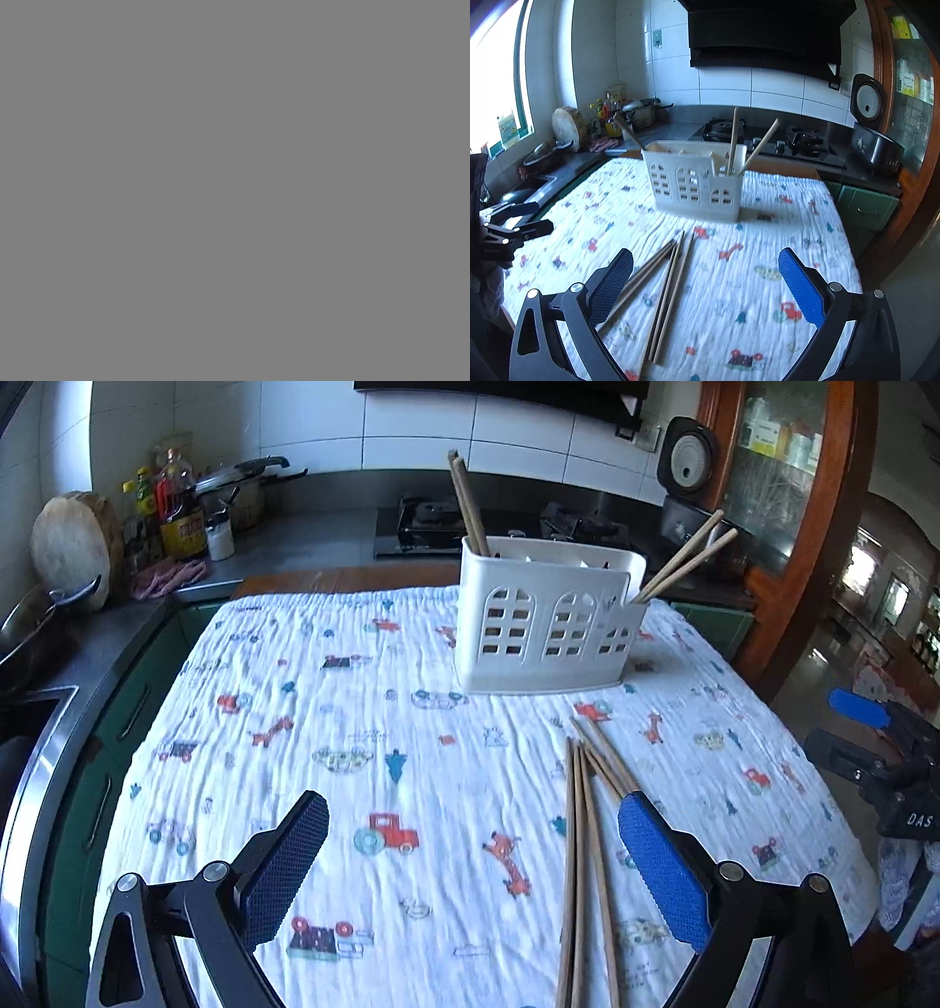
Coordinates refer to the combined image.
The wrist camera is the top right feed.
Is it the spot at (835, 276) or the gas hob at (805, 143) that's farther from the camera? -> That would be the gas hob at (805, 143).
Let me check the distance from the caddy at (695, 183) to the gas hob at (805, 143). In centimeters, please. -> The distance is about 70.1 centimetres.
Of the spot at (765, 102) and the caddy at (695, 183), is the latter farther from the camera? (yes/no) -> no
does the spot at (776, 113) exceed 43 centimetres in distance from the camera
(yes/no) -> yes
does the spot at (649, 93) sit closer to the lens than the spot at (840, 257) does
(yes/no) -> no
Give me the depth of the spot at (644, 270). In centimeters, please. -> Around 26.7 centimetres.
